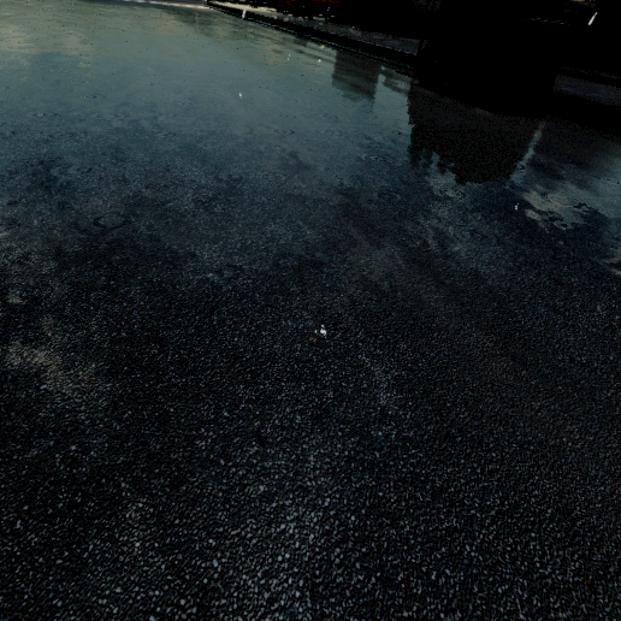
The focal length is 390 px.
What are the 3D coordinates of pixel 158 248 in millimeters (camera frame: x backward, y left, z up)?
(-2196, 839, 334)

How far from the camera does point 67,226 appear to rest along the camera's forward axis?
2318mm

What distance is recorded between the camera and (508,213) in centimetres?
300

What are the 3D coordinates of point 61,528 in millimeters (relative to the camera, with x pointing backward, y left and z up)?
(-1004, 657, -582)

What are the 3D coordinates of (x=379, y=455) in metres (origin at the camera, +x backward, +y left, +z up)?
(-1.23, -0.23, -0.48)

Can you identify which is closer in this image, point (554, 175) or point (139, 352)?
point (139, 352)

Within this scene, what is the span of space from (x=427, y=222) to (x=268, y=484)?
7.23ft

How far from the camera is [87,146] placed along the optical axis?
11.4 ft

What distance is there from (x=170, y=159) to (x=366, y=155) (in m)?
1.82

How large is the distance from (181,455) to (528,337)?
5.22 ft

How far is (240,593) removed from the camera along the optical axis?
35.6 inches

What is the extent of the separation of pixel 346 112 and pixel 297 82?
7.18 ft

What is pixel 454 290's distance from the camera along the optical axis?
6.77ft

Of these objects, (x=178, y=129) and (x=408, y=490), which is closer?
(x=408, y=490)

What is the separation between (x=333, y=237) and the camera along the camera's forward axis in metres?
2.46

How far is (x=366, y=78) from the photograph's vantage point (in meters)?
8.12

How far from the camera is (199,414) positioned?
132 cm

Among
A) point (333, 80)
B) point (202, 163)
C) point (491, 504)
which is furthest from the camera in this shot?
point (333, 80)

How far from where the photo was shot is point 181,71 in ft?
22.6

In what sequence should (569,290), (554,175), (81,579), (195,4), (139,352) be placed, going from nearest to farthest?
(81,579) → (139,352) → (569,290) → (554,175) → (195,4)

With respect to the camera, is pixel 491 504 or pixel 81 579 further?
pixel 491 504

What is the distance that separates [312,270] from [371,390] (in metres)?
0.88

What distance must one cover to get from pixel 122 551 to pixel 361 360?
1023mm
